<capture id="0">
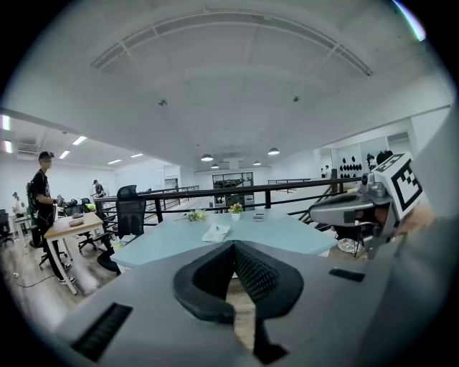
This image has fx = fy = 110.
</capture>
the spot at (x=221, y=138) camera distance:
16.0 ft
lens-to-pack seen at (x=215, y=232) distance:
2.0 ft
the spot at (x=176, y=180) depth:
17.6 ft
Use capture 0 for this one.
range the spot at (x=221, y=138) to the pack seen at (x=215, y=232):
16.3 ft
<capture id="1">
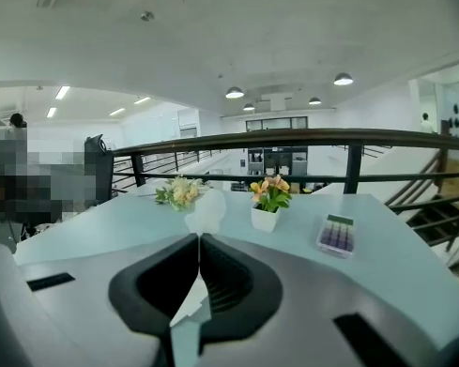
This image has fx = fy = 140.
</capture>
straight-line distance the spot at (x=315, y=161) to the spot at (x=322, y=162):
1.3 ft
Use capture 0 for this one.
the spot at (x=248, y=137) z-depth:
16.3 ft
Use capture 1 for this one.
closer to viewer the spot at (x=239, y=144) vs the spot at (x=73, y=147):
The spot at (x=239, y=144)
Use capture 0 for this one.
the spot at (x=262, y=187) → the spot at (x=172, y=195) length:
3.5 ft
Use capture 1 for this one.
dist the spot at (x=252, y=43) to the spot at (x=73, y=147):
21.9 ft
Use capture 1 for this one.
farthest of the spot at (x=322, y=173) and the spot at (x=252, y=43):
The spot at (x=322, y=173)
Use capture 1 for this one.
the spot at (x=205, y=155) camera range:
18.2 ft
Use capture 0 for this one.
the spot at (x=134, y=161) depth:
15.5 ft
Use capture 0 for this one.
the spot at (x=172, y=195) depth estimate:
4.0 ft
